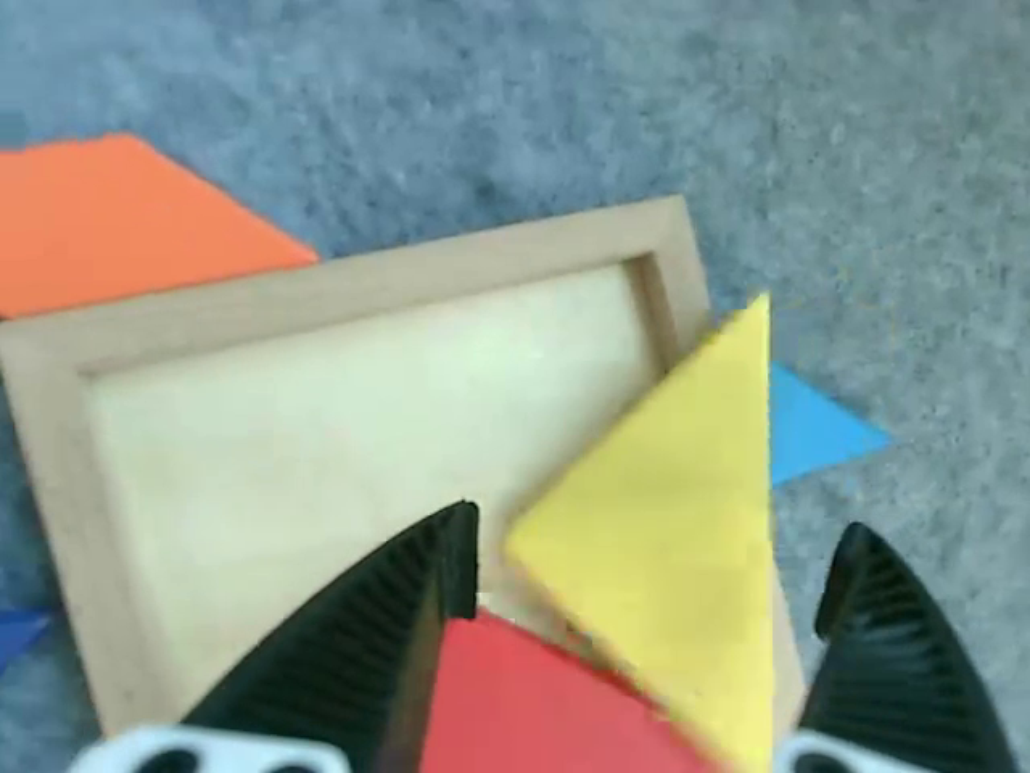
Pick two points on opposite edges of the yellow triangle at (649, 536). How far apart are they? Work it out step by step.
True size ≈ 4.9 cm
Edge pixels: (505, 540), (769, 533)
Size in pixels = √((769 - 505)² + (540 - 533)²) = 264 px
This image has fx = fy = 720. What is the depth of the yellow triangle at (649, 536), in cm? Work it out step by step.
Depth = focal length · true size / size in pixels = 720 · 4.9 / 264 = 13.4 cm
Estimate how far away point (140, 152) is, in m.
0.114
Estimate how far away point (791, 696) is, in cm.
14.4
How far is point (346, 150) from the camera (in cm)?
13.0
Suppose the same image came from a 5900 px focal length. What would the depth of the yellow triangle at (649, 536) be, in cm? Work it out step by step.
Depth = focal length · true size / size in pixels = 5900 · 4.9 / 264 = 109.5 cm
